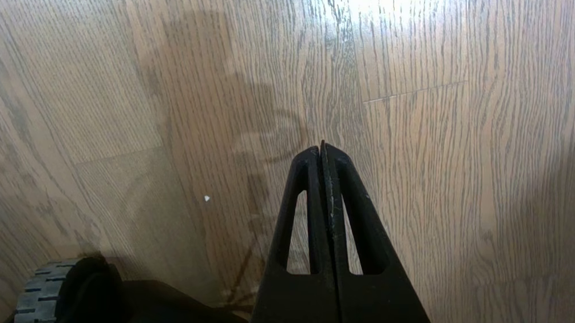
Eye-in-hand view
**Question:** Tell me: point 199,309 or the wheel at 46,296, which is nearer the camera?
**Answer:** wheel at 46,296

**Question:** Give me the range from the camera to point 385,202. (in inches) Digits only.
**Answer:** 19.5

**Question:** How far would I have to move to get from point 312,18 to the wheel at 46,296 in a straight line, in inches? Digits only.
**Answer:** 17.6

